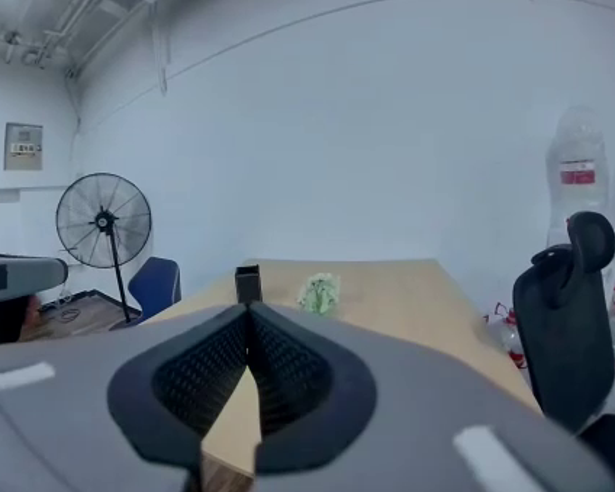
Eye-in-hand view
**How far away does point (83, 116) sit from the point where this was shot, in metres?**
about 1.485 m

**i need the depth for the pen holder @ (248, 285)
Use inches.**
about 30.5 in

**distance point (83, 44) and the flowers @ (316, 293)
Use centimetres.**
about 363.5 cm

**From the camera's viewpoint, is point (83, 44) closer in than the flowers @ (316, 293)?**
no

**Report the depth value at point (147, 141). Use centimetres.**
about 132.8 cm

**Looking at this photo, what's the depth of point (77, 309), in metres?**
about 1.739 m

